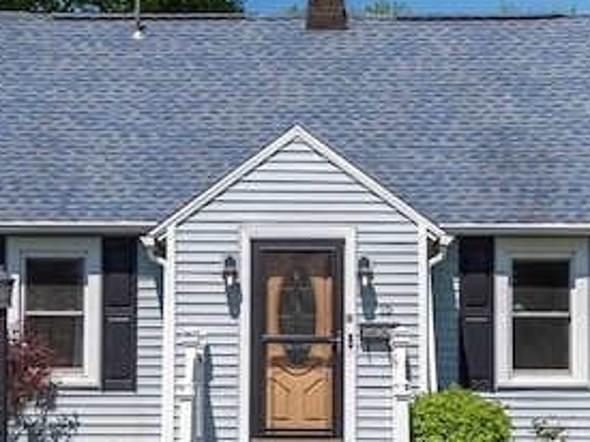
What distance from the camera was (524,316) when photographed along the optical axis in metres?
14.1

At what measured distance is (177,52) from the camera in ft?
56.2

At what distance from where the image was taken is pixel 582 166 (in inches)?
581

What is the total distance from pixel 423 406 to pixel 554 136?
4298 millimetres

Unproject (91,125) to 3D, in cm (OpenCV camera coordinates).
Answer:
(-243, -114, 1575)

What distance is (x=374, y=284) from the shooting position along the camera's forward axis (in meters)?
13.3

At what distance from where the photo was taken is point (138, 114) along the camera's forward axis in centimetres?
1599

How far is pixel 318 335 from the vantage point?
13.3 metres

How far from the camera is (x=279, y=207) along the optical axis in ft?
43.7

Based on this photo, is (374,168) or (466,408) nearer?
(466,408)

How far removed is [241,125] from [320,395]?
399 cm

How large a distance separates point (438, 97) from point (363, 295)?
12.5 ft

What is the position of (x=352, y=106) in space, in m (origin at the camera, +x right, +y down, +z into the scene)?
(0.72, -1.41, 16.03)

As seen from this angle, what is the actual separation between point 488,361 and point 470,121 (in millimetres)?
3214

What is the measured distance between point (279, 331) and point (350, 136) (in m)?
3.16

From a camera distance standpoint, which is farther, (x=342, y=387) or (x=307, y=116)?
(x=307, y=116)

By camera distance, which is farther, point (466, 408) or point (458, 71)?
point (458, 71)

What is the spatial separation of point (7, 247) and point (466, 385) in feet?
17.2

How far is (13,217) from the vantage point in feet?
46.7

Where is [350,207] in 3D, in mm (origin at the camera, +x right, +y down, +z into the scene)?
(573, -142, 13308)

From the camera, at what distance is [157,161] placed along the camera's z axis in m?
15.2
